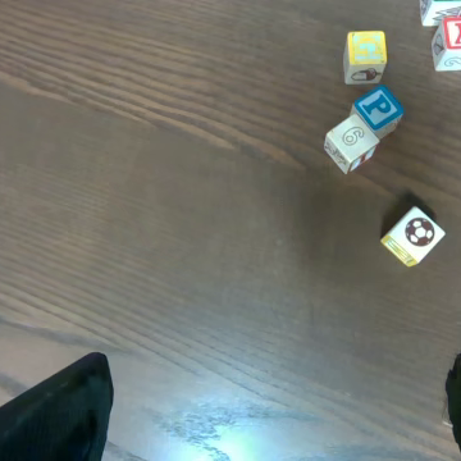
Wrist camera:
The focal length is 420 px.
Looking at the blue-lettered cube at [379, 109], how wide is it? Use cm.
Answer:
3.4 centimetres.
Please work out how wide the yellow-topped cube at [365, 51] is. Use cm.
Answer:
3.4 centimetres.
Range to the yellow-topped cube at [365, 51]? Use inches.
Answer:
13.2 inches.
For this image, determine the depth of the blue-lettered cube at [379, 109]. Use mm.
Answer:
325 millimetres.
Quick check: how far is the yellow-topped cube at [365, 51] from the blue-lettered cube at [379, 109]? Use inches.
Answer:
2.0 inches.
